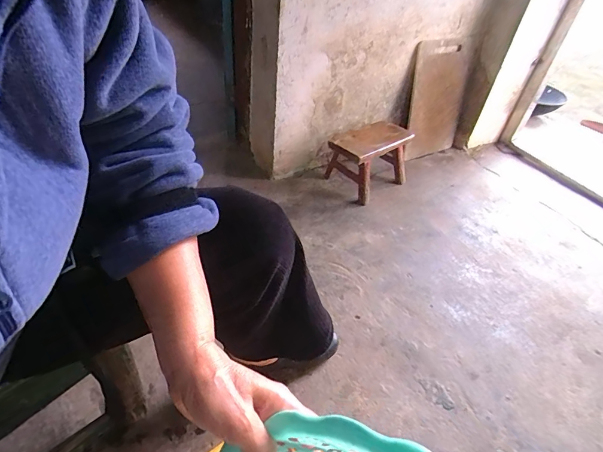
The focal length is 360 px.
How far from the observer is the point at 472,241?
1.096 metres

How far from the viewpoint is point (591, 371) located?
804mm

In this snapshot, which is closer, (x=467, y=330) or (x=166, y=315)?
(x=166, y=315)

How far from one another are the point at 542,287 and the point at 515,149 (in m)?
0.786

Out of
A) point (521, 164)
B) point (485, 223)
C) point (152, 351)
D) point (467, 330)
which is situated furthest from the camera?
point (521, 164)

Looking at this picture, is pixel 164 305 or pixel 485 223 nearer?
pixel 164 305

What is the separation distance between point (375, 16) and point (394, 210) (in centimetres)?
56.8

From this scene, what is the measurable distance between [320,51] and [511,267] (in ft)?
2.666

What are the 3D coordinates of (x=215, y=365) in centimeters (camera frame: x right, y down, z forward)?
(-6.5, 10.5, 27.3)

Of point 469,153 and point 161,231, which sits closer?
point 161,231

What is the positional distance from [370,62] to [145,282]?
1.063 metres

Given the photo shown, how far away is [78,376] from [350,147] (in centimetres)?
88.7

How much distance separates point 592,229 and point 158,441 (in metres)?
1.395

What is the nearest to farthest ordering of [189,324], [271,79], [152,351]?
[189,324] → [152,351] → [271,79]

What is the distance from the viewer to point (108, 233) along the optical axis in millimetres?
301

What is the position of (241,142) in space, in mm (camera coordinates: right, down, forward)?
(-210, -294, 1281)

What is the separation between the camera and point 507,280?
99.5 cm

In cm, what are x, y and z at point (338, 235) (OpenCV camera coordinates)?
(10.8, 2.9, 106.5)

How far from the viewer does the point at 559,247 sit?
1114 mm

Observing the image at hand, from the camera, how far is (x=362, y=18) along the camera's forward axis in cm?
100.4

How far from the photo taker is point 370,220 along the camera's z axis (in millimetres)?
1127

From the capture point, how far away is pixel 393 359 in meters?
0.791

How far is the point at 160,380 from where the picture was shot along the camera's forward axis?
69.9cm
